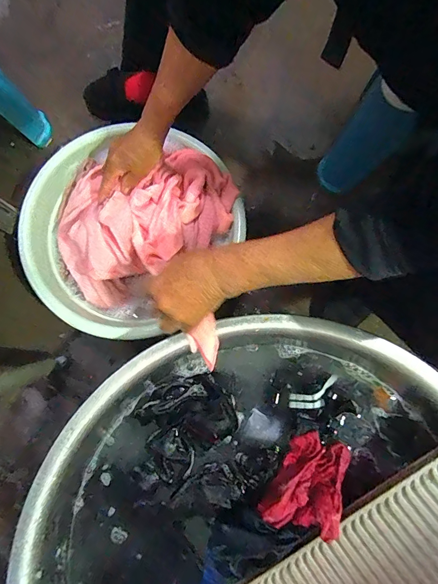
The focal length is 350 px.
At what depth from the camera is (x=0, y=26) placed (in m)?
0.80

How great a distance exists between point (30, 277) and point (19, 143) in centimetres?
37.8

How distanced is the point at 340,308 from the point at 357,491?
30.5 cm

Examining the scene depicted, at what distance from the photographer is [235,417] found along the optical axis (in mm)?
532

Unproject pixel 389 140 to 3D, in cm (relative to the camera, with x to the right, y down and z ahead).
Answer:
(27.9, -24.7, 58.2)

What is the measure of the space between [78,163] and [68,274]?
7.81 inches

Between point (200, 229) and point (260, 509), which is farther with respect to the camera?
point (200, 229)

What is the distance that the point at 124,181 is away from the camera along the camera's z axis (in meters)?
0.56

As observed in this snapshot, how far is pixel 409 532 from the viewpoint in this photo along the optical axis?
0.45 metres

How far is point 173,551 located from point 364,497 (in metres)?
0.28

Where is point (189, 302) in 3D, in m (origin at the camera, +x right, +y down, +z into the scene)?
(-0.033, 0.012, 0.398)

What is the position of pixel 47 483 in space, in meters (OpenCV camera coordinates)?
(-0.218, 0.243, 0.450)

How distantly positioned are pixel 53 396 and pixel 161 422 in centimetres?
25.1

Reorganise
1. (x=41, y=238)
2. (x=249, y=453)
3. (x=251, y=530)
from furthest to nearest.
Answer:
(x=41, y=238) > (x=249, y=453) > (x=251, y=530)

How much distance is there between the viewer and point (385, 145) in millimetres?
588

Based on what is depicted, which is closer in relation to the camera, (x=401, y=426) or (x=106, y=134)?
(x=401, y=426)

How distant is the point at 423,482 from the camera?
0.45 meters

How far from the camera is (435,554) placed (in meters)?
0.44

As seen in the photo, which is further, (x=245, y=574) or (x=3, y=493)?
(x=3, y=493)

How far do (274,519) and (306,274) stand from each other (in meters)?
0.34

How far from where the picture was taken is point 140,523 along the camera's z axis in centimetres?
51.3

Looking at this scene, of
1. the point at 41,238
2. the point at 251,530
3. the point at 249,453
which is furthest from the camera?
the point at 41,238

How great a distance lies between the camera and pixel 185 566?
0.50 meters
